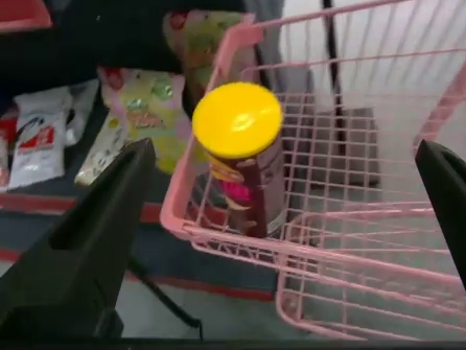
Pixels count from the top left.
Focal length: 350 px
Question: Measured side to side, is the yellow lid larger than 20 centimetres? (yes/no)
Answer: no

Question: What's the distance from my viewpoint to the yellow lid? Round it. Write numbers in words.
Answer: twenty-eight centimetres

